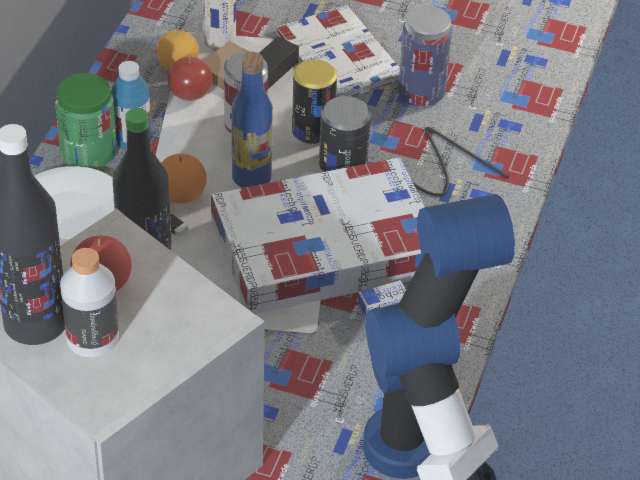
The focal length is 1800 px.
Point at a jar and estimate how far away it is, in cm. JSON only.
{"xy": [424, 55], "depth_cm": 275.2}
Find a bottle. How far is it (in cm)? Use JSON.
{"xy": [252, 126], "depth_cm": 259.9}
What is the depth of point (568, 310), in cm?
361.9
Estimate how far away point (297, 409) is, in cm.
240.6
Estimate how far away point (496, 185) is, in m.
2.71
